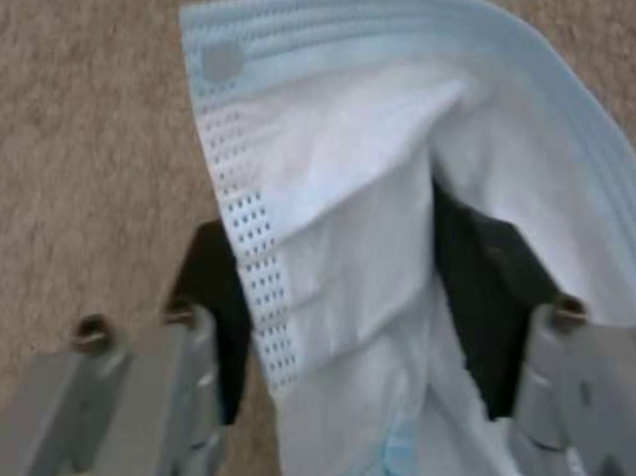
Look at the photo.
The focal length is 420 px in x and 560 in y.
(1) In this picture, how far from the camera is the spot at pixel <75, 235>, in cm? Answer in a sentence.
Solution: The camera sees the spot at pixel <75, 235> at a depth of 14.9 centimeters.
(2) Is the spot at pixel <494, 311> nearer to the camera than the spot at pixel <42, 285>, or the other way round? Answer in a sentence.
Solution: Of the spot at pixel <494, 311> and the spot at pixel <42, 285>, the one nearer the lens is the spot at pixel <494, 311>.
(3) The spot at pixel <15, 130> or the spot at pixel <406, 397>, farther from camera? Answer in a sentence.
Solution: Between the spot at pixel <15, 130> and the spot at pixel <406, 397>, the more distant from the lens is the spot at pixel <15, 130>.
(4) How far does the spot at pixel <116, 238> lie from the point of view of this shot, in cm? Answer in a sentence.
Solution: From the lens, the spot at pixel <116, 238> is about 14.8 centimeters away.
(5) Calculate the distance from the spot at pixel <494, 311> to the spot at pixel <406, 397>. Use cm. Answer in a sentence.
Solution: The direct distance between the spot at pixel <494, 311> and the spot at pixel <406, 397> works out to 4.5 centimeters.
